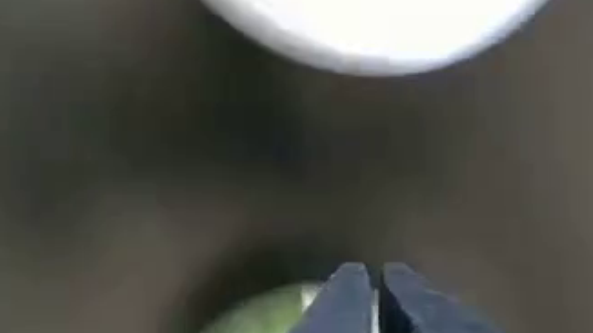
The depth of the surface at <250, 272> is 15.1 centimeters.
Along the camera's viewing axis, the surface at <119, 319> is 14.8 centimeters out.
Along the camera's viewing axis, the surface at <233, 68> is 14.0 centimeters out.
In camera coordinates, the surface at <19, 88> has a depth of 13.3 centimeters.
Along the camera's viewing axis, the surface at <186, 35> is 13.7 centimeters out.
